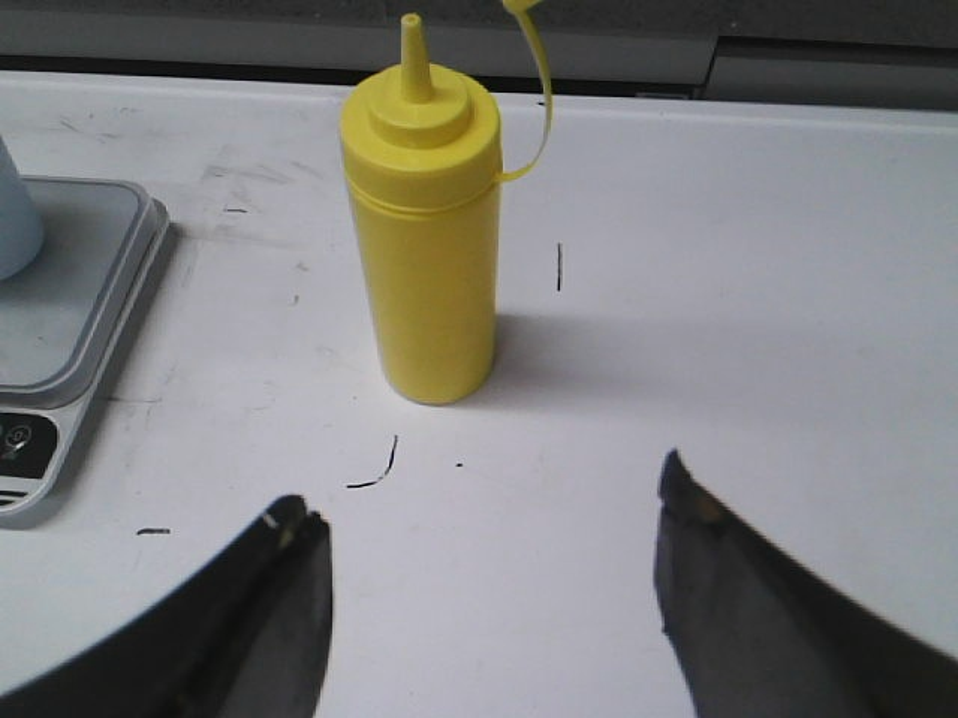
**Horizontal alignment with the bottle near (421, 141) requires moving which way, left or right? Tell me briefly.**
Left!

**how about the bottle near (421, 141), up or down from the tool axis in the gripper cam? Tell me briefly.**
Direction: up.

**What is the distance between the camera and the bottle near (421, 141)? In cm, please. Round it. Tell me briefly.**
26 centimeters, roughly.

